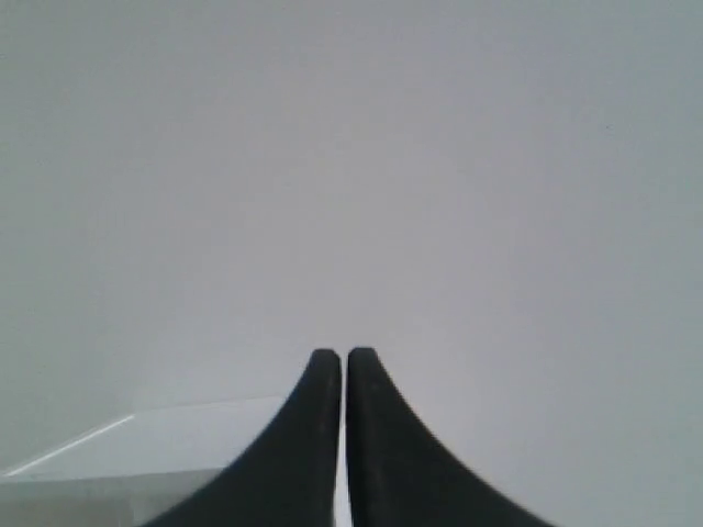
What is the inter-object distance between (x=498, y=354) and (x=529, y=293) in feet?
0.23

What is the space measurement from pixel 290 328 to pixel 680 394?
0.41 meters

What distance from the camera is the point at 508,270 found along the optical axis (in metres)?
0.56

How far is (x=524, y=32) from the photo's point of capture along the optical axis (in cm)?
54.8

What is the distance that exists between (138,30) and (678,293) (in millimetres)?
611

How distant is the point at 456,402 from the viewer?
0.57 metres

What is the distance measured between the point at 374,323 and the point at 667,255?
1.010ft

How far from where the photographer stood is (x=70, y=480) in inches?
18.97

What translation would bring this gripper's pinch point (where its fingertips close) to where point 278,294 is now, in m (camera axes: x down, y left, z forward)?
(0.025, 0.074, 0.448)

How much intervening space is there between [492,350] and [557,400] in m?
0.08

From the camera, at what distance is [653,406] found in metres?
0.57

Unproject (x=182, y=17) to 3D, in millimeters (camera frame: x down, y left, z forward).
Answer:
(-225, 168, 550)

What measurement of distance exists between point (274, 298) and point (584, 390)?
0.34 metres

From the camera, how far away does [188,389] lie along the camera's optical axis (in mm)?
575

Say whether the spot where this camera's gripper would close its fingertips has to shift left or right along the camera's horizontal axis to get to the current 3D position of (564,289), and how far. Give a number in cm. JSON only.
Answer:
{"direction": "right", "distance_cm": 22.2}

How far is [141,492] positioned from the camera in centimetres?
47.0

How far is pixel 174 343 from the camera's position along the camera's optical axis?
1.879ft

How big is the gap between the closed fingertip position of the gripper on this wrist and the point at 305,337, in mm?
457

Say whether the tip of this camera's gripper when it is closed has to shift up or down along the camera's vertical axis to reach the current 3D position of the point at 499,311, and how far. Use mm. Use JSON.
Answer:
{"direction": "down", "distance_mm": 42}

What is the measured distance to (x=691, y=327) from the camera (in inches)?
22.13

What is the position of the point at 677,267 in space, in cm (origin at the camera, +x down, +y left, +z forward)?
(2.7, -33.5, 55.9)

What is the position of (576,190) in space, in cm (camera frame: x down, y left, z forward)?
(-5.1, -23.2, 55.7)
